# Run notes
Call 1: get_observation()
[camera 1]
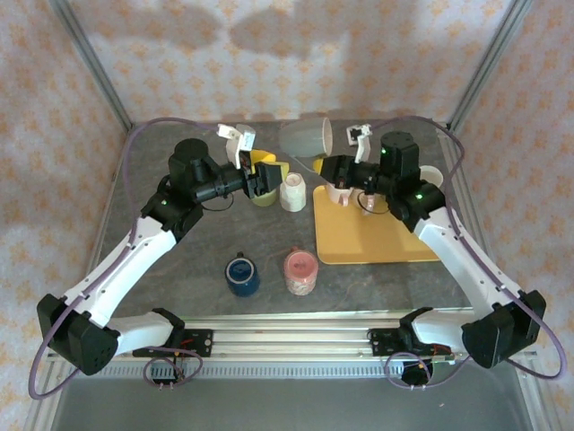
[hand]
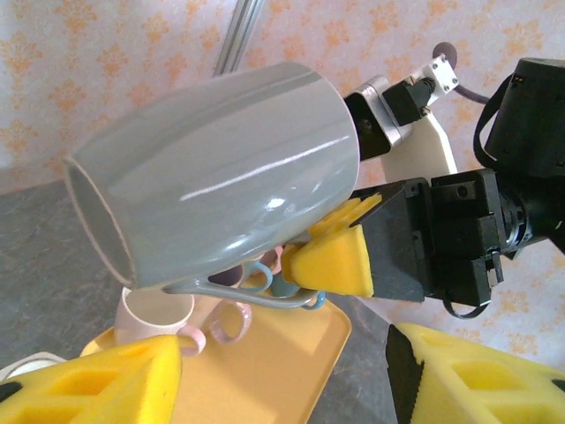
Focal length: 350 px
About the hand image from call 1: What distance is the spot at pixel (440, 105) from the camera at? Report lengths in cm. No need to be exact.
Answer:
61 cm
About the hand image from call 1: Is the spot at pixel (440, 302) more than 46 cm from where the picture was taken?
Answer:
Yep
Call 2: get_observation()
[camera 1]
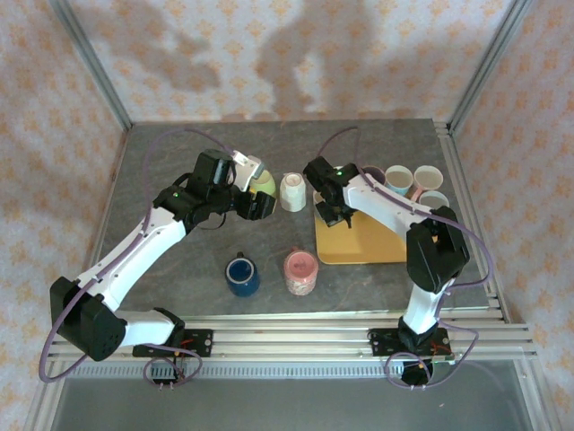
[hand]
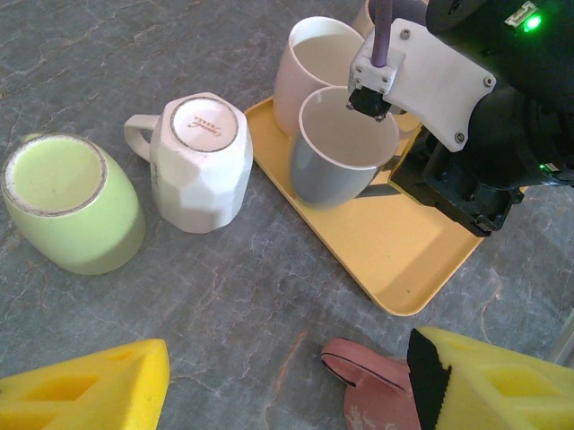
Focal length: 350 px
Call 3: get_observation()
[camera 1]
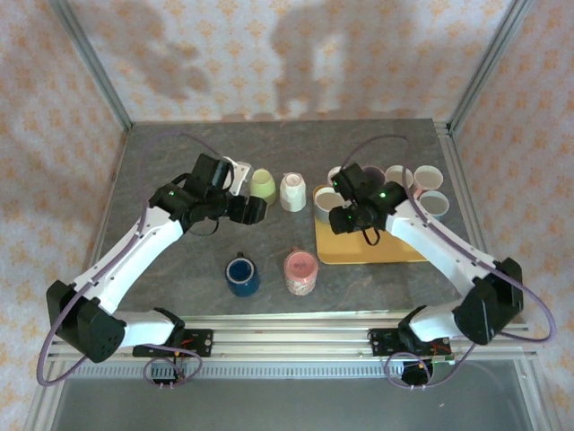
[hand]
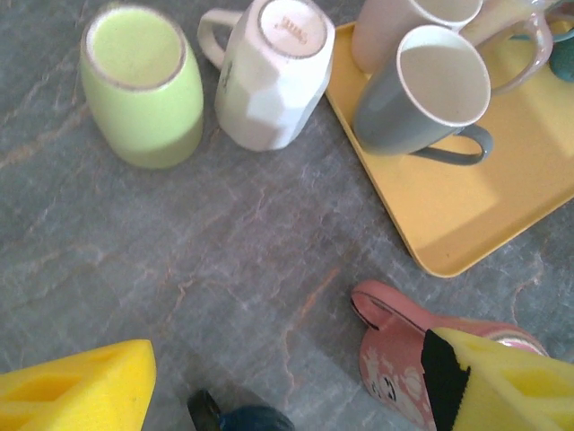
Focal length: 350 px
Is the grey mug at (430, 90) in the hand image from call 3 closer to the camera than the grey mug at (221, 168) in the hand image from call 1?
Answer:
Nope
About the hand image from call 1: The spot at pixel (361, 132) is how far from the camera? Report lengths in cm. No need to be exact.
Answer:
21 cm
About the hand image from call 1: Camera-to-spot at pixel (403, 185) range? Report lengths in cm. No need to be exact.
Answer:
18 cm
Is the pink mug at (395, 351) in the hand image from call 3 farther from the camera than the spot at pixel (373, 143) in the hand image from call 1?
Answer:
Yep
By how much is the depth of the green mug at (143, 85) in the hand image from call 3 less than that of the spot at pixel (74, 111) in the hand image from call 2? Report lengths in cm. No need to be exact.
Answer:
14 cm
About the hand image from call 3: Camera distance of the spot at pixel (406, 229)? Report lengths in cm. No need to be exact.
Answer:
34 cm
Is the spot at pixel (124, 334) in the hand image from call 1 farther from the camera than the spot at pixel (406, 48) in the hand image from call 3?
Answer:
Yep
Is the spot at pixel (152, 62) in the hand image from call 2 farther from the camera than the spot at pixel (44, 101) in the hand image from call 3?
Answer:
Yep
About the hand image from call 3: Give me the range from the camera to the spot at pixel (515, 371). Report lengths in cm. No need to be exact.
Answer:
7 cm
